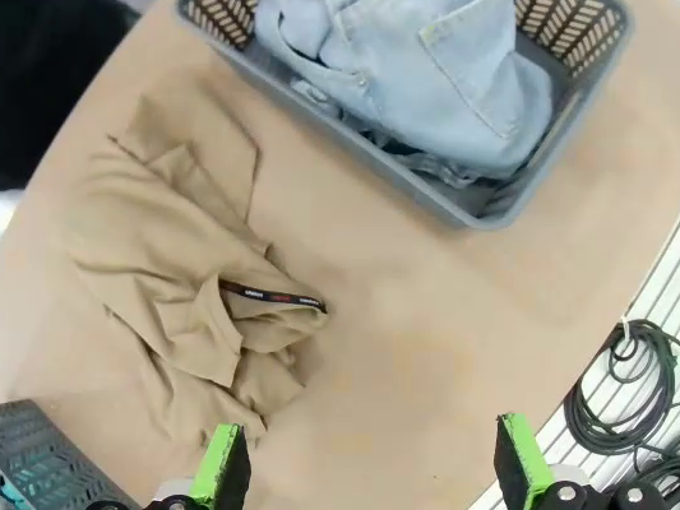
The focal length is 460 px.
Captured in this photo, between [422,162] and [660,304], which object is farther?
[660,304]

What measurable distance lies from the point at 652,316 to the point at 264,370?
47.9cm

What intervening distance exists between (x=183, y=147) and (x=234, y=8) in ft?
0.429

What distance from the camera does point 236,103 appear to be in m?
0.406

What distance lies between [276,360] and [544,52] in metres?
0.368

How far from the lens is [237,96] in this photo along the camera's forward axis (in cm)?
40.6

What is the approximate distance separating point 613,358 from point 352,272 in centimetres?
35.8

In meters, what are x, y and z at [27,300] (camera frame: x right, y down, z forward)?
(-0.338, 0.048, 0.421)

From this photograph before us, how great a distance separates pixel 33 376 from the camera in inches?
16.59

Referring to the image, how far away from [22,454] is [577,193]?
60.4 centimetres

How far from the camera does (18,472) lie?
33.5cm

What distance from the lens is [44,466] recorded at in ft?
1.218

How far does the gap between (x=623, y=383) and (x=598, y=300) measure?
0.204 metres

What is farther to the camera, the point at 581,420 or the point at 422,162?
the point at 581,420

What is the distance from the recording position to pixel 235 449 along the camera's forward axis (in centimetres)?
11.9

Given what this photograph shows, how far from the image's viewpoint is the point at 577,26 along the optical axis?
31.3 cm

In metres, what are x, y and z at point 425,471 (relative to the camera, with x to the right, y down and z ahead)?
(0.080, 0.204, 0.401)

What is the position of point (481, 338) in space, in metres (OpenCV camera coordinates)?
(0.127, 0.075, 0.399)

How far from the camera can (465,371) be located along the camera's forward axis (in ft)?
1.312

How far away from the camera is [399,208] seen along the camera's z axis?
402mm
